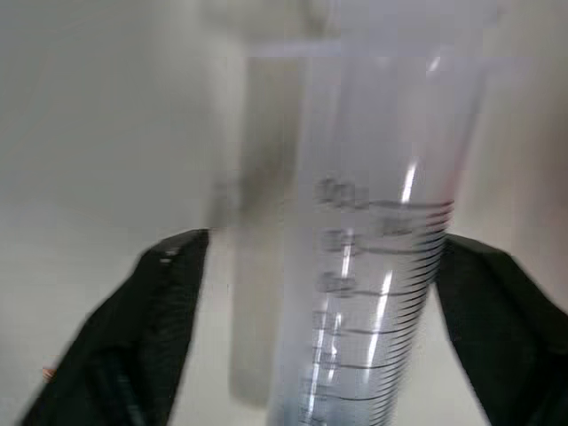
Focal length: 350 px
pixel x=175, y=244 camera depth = 8 centimetres.
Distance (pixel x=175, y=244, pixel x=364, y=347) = 5 centimetres.
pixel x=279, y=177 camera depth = 10 centimetres.
